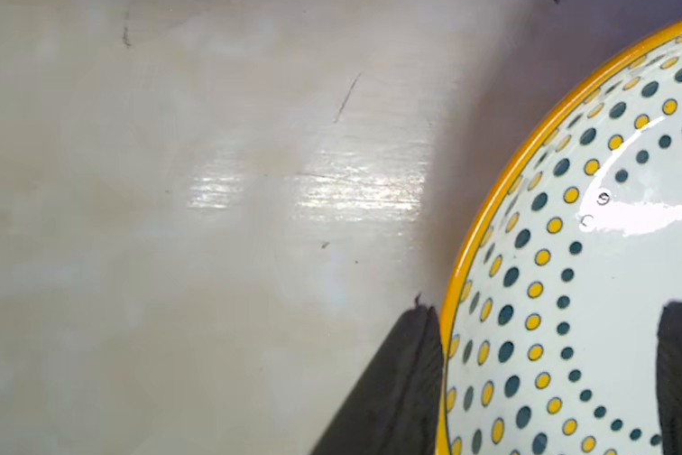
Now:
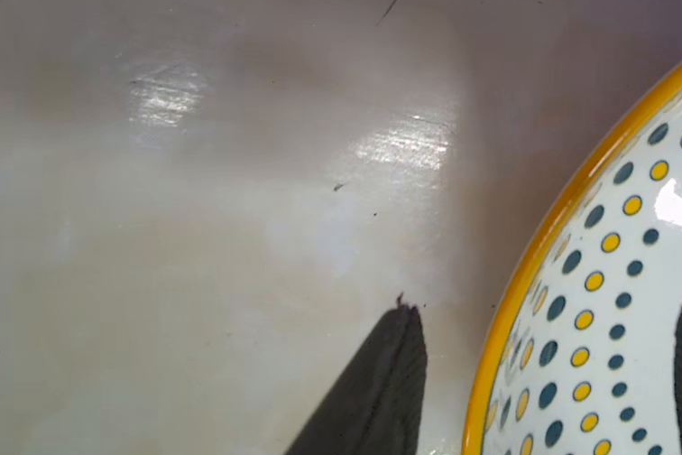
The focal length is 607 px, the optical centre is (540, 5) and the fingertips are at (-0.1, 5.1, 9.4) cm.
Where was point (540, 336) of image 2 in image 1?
[494, 338]
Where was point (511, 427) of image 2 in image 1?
[479, 411]
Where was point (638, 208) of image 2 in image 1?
[560, 227]
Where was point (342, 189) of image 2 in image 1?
[328, 246]
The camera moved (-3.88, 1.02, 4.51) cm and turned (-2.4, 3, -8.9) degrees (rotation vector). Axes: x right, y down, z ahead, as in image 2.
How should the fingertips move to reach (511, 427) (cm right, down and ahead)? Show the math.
Match in image 1: (479, 411)
Lens distortion: small
Without the rotation = (479, 411) rotated by (2.4, -3, 8.9) degrees = (390, 362)
Disparity in x = 390 - 511 = -121 px
Pixels from centre = 390 - 540 = -150 px
Depth = (focal length * move right - pixels from centre * move ahead) / disparity = (607 * (-3.88) - (-150) * 4.51) / (-121) = (-2355.16 - (-676.5)) / (-121) = -1678.66 / (-121) = 13.9 cm
Right of the camera ~ -0.7 cm
Down from the camera ~ 9.1 cm
From the fingertips = (right, down, depth) - fingertips = (-0.7, 9.1, 13.9) - (-0.1, 5.1, 9.4) = (-0.6, 4.0, 4.5) cm
Would closing now pinch that exact spot? no
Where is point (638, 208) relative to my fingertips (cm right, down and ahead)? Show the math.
Match in image 1: (560, 227)
Lens distortion: small
Without the rotation = (560, 227) rotated by (2.4, -3, 8.9) degrees = (496, 197)
Disparity in x = 496 - 638 = -142 px
Pixels from centre = 496 - 540 = -44 px
Depth = (focal length * move right - pixels from centre * move ahead) / disparity = (607 * (-3.88) - (-44) * 4.51) / (-142) = (-2355.16 - (-198.44)) / (-142) = -2156.72 / (-142) = 15.2 cm
Right of the camera ~ 2.5 cm
Down from the camera ~ 4.8 cm
From the fingertips = (right, down, depth) - fingertips = (2.5, 4.8, 15.2) - (-0.1, 5.1, 9.4) = (2.6, -0.3, 5.8) cm
Would closing now pinch that exact spot? no
